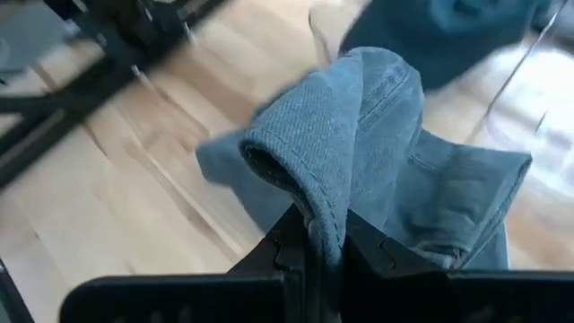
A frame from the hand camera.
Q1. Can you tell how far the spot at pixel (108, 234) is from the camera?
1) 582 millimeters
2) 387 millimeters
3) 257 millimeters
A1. 2

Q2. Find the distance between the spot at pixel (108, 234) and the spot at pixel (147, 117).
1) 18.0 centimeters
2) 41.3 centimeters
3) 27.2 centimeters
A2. 1

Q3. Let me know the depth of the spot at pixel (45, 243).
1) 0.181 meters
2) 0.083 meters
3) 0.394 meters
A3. 3

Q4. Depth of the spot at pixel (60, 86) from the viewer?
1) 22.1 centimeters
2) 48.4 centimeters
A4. 2

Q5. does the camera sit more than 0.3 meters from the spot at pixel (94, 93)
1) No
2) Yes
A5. 2

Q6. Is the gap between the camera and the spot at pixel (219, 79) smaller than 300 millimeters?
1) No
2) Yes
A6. 1

